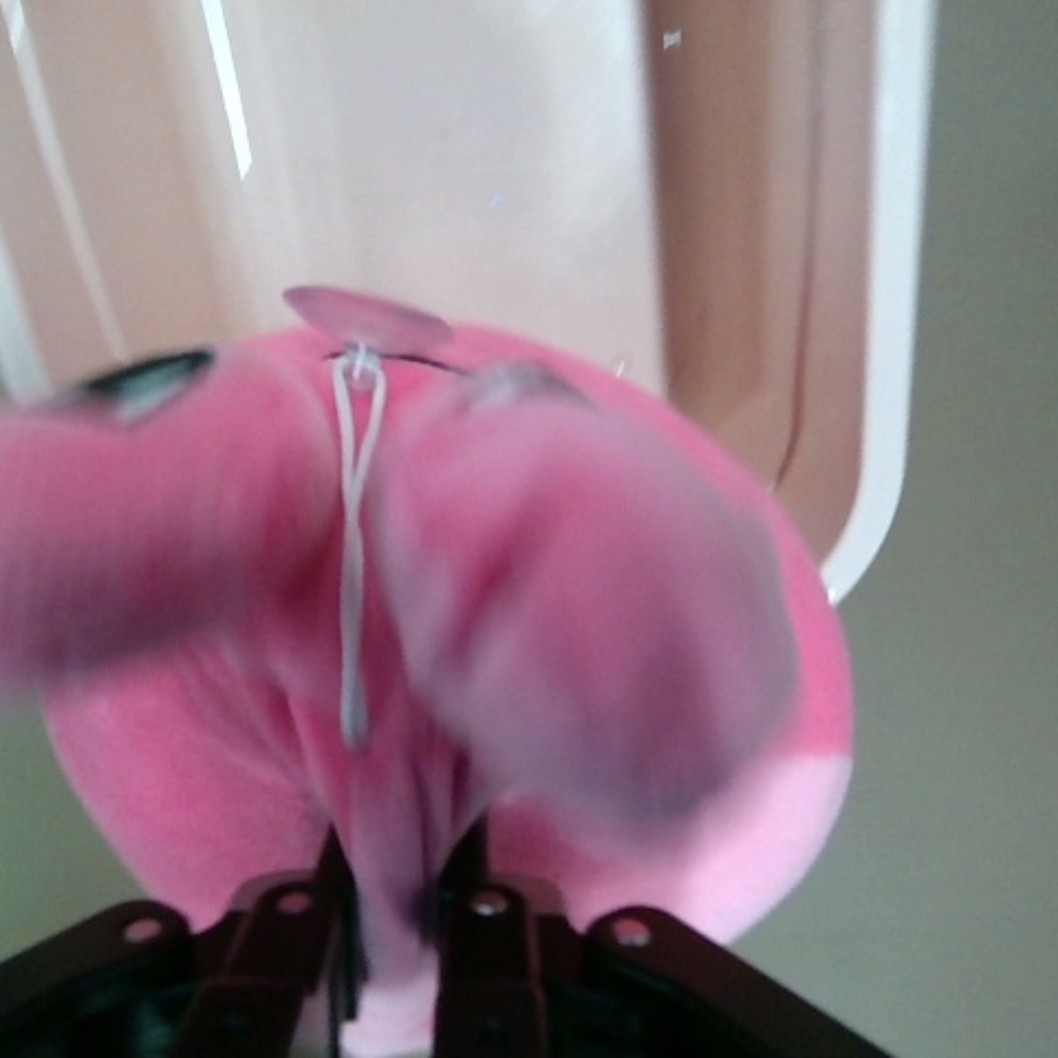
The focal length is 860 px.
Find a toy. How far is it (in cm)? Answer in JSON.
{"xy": [397, 578], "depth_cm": 13.6}
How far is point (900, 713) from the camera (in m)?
0.421
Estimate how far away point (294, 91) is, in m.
0.327
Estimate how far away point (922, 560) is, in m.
0.390
